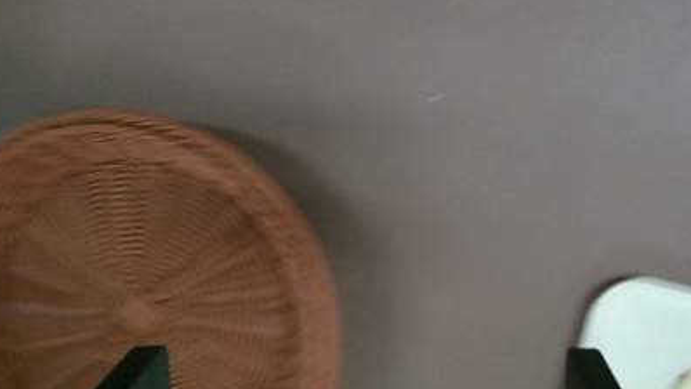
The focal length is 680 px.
Prompt: Horizontally speaking, is the round reddish-brown wicker basket at (103, 233) right of the tool tip?
a. No
b. Yes
Response: a

Prompt: how far in front of the tool tip is the round reddish-brown wicker basket at (103, 233), along the approach
a. 17.8cm
b. 10.4cm
c. 30.5cm
Response: c

